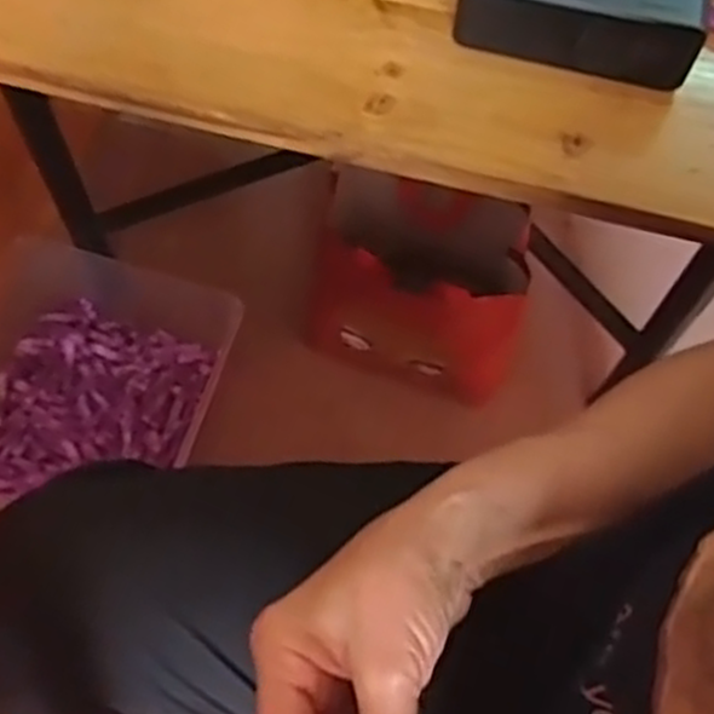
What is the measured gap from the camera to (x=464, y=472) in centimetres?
41.4

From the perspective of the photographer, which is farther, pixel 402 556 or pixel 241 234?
pixel 241 234

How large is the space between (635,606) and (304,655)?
0.425ft

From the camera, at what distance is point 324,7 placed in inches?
20.37

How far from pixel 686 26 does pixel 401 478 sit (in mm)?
311

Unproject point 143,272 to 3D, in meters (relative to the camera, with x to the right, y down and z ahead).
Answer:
(-0.265, -0.108, 1.152)

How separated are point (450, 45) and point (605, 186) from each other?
0.12 metres

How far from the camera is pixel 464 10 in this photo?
0.48 metres

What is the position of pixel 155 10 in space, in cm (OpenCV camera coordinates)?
(-11.6, -19.9, 50.6)

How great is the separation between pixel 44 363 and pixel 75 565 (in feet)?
2.47

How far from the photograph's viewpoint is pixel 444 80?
0.50 m

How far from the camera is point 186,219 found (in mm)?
1460

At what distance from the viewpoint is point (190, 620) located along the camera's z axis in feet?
1.60

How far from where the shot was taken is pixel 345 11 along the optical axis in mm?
517

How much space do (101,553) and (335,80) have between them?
0.27m

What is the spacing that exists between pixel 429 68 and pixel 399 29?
0.102 ft

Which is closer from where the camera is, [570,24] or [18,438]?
[570,24]

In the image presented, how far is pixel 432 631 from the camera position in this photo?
387 mm

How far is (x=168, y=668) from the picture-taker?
496 millimetres

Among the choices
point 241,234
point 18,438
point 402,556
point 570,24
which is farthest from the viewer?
point 241,234

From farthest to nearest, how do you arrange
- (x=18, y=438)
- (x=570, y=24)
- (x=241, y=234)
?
(x=241, y=234)
(x=18, y=438)
(x=570, y=24)

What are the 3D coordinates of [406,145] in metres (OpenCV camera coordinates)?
(0.026, -0.112, 0.477)

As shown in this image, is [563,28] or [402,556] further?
[563,28]
